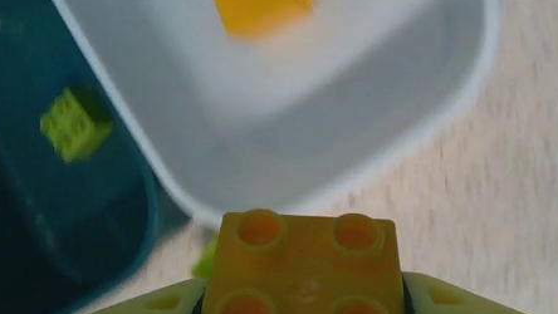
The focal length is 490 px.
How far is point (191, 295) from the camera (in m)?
0.08
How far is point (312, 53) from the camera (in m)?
0.26
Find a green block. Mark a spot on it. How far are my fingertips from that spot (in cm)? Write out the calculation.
Where the fingertips would meet: at (302, 304), depth ≈ 9.3 cm
Green block: at (76, 123), depth ≈ 29.9 cm
Forward = object depth - fingertip depth = 29.9 - 9.3 = 20.6 cm
Right of the fingertips ≈ -13.5 cm
Down from the fingertips ≈ -3.3 cm
Distance = sqrt(forward^2 + right^2 + down^2) = sqrt(20.6^2 + (-13.5)^2 + (-3.3)^2) = 24.8 cm
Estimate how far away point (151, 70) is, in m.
0.26
